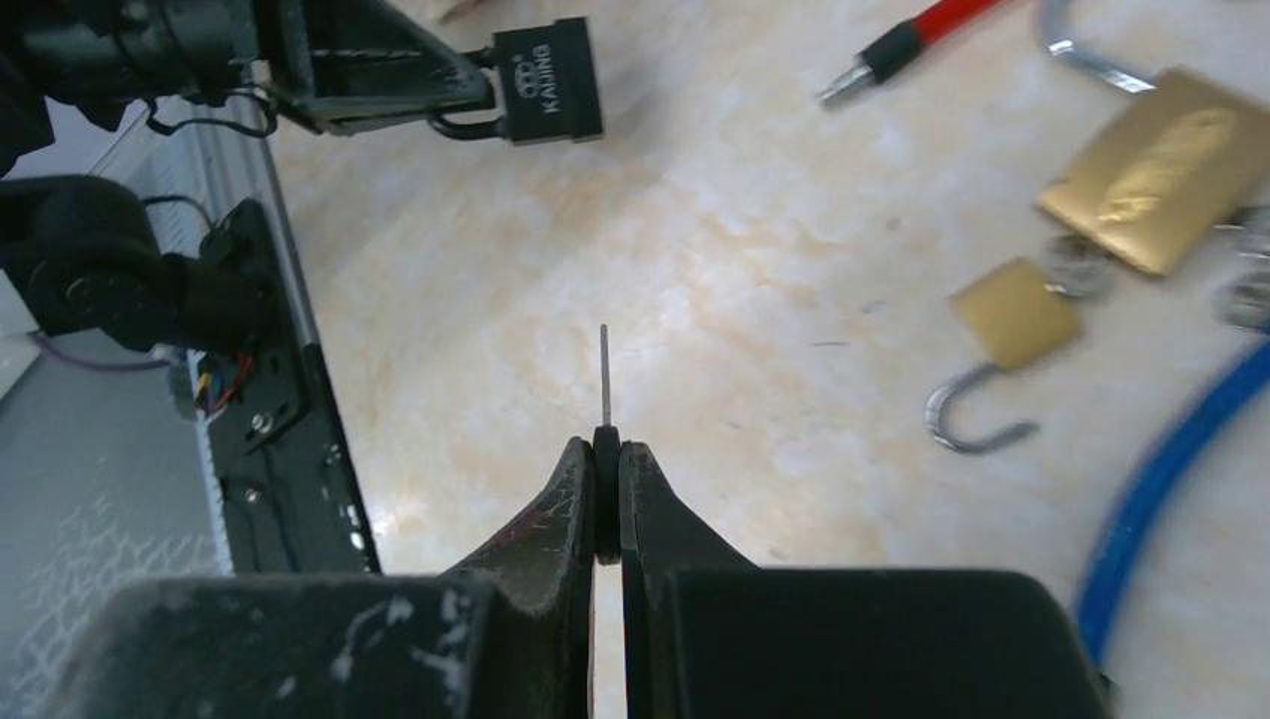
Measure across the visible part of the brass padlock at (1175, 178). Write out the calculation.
True size ≈ 5.1 cm
Opposite edges: (1117, 120), (1219, 222)
Size in pixels = sqrt((1219 - 1117)^2 + (222 - 120)^2) = 144 px
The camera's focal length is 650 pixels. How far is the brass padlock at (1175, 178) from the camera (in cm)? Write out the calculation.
Distance from the camera = focal length * true size / size in pixels = 650 * 5.1 / 144 = 23.0 cm
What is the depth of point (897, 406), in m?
0.272
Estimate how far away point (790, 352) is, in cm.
29.7
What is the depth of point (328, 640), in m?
0.031
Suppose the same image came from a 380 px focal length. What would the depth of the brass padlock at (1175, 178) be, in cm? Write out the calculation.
Distance from the camera = focal length * true size / size in pixels = 380 * 5.1 / 144 = 13.5 cm
